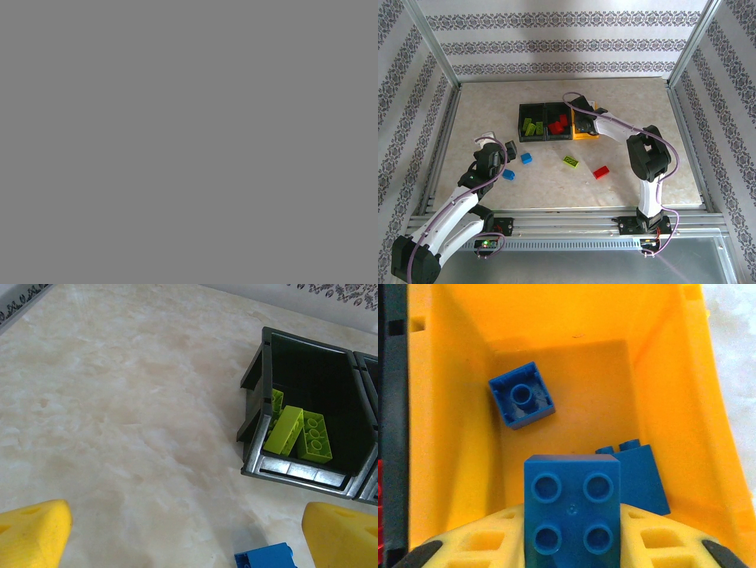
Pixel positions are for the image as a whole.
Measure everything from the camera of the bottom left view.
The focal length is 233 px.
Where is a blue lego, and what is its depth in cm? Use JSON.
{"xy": [264, 558], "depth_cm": 19.1}
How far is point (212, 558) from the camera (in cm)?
21.3
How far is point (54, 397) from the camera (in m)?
0.278
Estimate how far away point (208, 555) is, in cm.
21.4
